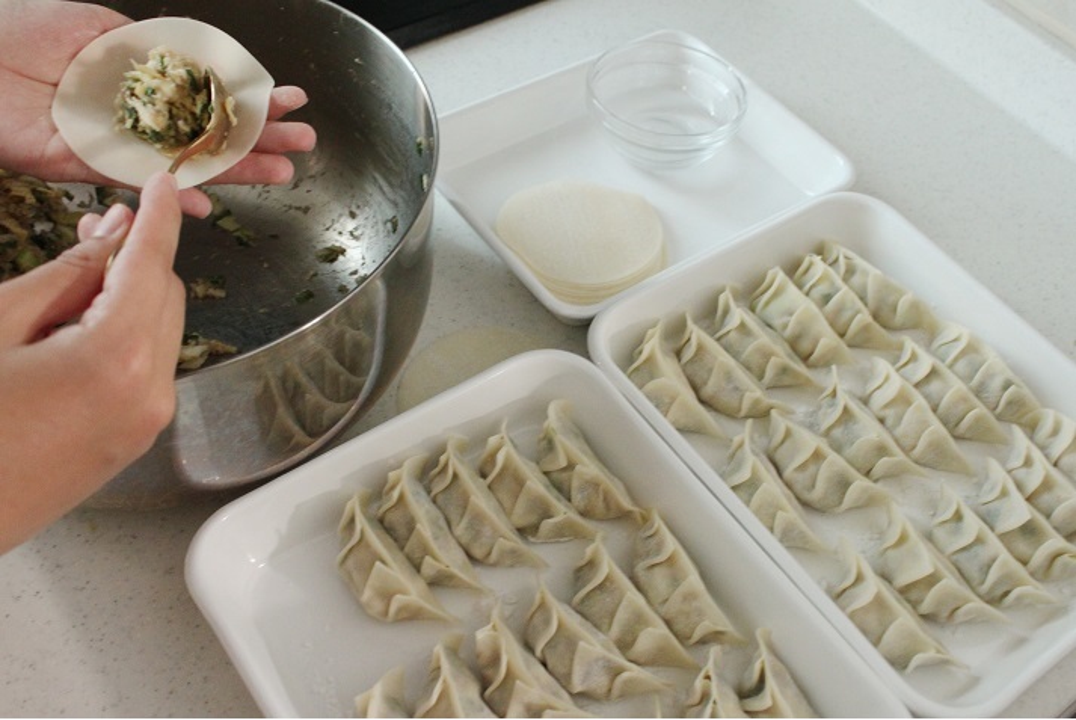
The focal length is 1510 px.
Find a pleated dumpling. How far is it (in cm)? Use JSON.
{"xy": [583, 652], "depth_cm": 61.2}
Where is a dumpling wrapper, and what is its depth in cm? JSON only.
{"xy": [107, 77], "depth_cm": 69.1}
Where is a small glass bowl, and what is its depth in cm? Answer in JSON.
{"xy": [666, 101], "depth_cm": 86.0}
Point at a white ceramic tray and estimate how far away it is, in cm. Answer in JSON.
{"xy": [350, 646], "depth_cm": 62.0}
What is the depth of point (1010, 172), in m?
0.826
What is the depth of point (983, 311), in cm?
72.7
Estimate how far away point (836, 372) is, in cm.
71.8
